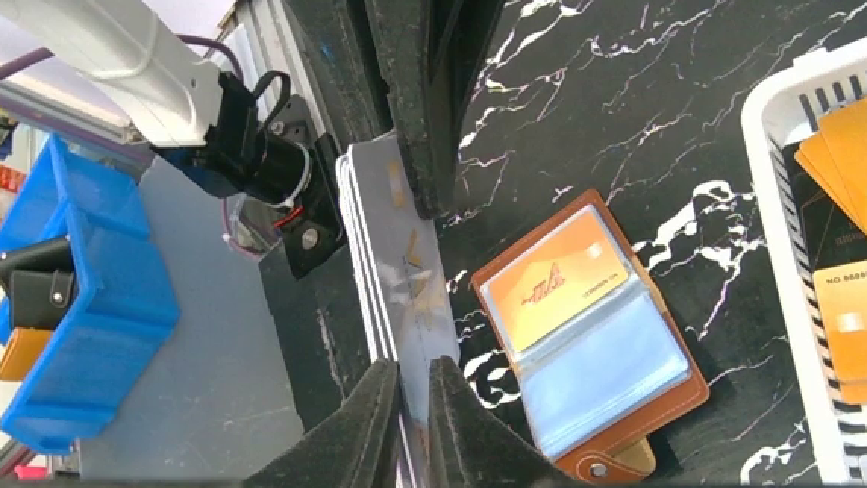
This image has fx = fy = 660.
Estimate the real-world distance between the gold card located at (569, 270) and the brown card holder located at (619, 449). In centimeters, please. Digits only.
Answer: 11.3
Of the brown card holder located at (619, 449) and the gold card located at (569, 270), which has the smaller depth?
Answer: brown card holder
